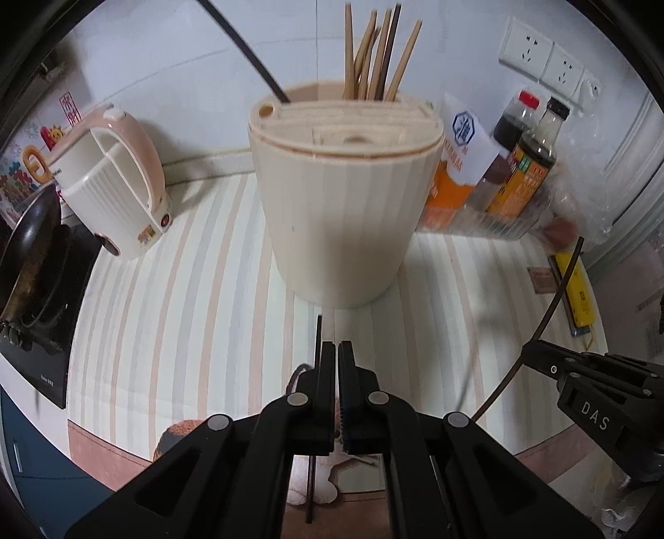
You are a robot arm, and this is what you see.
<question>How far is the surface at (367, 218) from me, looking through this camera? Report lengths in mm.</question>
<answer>The surface at (367, 218) sits about 162 mm away.</answer>
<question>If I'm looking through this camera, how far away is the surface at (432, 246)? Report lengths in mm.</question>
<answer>Around 343 mm.</answer>
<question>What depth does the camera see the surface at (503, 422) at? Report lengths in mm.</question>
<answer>Around 230 mm.</answer>
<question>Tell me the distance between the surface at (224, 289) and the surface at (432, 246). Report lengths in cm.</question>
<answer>The distance is about 29.2 cm.</answer>
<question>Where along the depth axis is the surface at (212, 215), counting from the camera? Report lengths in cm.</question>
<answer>Looks like 36.3 cm.</answer>
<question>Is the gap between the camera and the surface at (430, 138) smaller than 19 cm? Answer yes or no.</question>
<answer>yes</answer>
